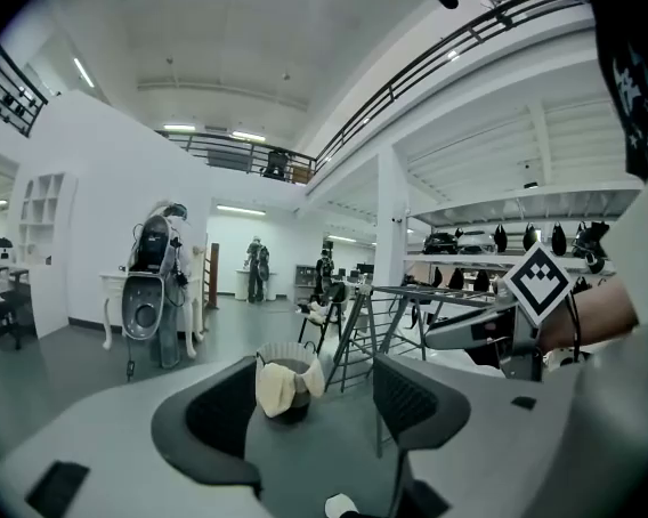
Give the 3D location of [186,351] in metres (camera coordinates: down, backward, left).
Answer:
(0.923, -1.296, 1.379)

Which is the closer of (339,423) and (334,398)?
(339,423)

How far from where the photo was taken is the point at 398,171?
5.488ft

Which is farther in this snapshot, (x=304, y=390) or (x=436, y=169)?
(x=436, y=169)

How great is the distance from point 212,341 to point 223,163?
3.830 meters

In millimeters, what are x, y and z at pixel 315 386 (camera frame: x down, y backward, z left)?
(674, -777, 40)

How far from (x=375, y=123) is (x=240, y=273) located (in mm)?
4032

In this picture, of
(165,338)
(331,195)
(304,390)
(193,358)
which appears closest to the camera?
(304,390)

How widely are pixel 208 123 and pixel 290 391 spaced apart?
805.4 cm

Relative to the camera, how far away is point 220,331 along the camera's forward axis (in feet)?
6.468

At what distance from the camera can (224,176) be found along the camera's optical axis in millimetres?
3242

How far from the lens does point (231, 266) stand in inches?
167.93

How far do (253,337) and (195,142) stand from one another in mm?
4336

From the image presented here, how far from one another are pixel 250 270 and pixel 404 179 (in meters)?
3.749

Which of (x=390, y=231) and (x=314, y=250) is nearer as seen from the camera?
(x=390, y=231)

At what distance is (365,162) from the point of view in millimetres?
2061

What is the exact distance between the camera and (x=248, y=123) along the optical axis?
198.18 inches

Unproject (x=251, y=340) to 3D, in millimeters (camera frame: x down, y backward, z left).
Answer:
(1009, -1893, 895)

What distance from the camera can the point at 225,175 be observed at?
324.3cm

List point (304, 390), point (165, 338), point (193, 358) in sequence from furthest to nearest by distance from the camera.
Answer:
1. point (193, 358)
2. point (165, 338)
3. point (304, 390)

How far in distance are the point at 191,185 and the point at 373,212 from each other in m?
4.152

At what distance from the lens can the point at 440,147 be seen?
176.9 cm

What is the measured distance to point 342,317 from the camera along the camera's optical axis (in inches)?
70.21
